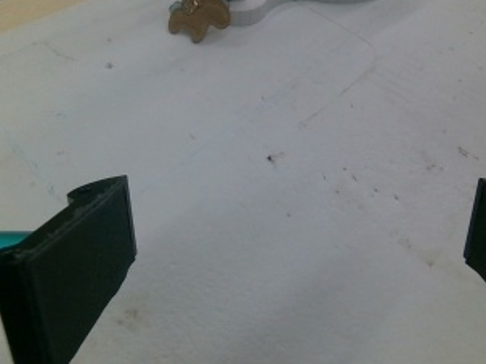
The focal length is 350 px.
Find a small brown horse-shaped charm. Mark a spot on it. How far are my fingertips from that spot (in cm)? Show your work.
Where the fingertips would meet: pixel (294, 194), depth ≈ 11.4 cm
Small brown horse-shaped charm: pixel (199, 16), depth ≈ 29.9 cm
Forward = object depth - fingertip depth = 29.9 - 11.4 = 18.5 cm
Right of the fingertips ≈ -6.6 cm
Down from the fingertips ≈ -14.1 cm
Total distance = √(forward² + right² + down²) = √(18.5² + (-6.6)² + (-14.1)²) = 24.2 cm
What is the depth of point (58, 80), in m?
0.266
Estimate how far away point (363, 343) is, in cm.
18.2
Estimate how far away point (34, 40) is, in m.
0.289
